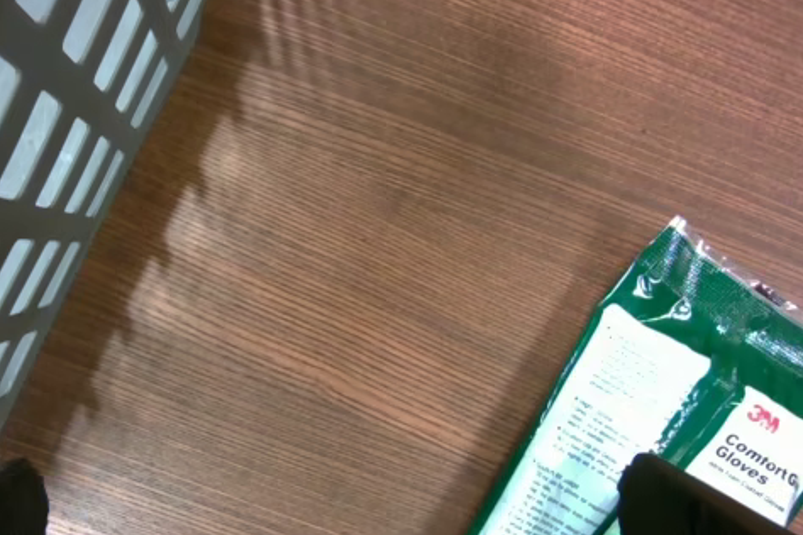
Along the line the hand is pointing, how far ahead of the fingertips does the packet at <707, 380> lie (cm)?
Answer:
13.3cm.
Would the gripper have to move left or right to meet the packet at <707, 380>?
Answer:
Right, no doubt.
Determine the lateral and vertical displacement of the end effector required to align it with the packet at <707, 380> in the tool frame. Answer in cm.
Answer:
It's 16.8cm to the right and 7.0cm down in the gripper's frame.
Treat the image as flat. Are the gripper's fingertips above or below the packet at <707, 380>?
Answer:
In the image, the gripper's fingertips are below the packet at <707, 380>.
